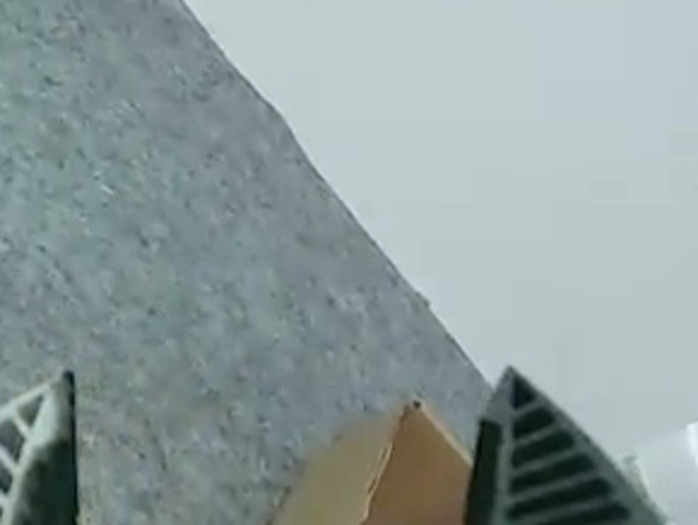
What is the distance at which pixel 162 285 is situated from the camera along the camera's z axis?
0.363 metres

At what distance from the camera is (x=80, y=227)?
1.138ft

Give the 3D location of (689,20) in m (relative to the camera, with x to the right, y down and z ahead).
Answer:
(0.130, -0.093, 0.444)

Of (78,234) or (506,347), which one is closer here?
(78,234)

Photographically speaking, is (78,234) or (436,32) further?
(436,32)

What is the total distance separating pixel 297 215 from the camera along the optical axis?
1.535 feet

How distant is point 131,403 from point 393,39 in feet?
0.743

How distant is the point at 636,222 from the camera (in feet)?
1.565

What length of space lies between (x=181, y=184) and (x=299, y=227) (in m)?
0.070

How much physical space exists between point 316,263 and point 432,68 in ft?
0.324

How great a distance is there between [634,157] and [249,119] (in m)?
0.162

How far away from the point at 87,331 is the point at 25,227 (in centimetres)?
3.8

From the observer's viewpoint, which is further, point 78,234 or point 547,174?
point 547,174

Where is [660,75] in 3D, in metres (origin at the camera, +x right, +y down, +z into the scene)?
(0.122, -0.074, 0.454)

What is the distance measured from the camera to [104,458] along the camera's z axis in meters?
0.296

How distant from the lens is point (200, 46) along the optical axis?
48.6 cm

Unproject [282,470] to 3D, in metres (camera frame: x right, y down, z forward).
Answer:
(-0.022, 0.069, 0.357)

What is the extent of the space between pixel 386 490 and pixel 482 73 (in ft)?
0.648

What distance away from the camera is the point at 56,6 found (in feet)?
1.358

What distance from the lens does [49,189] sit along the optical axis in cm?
34.5

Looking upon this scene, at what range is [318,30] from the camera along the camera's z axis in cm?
48.5
